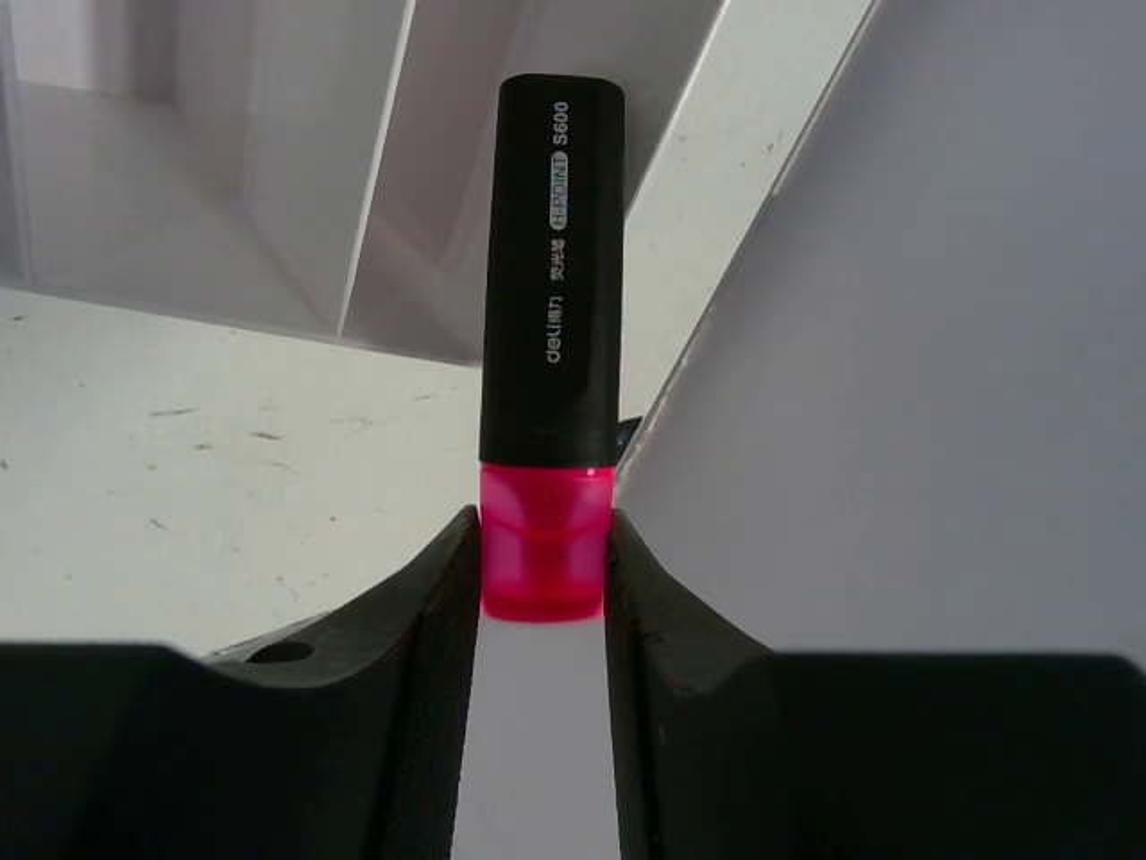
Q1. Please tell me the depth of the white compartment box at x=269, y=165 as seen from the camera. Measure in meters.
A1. Around 0.161 m

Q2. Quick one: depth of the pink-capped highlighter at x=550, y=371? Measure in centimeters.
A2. Around 13.4 cm

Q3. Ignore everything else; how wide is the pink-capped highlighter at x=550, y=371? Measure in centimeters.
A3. Around 2.6 cm

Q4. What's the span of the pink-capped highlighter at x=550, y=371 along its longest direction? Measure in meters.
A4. Around 0.104 m

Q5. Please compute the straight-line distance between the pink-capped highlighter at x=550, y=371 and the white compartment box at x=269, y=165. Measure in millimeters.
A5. Around 87 mm

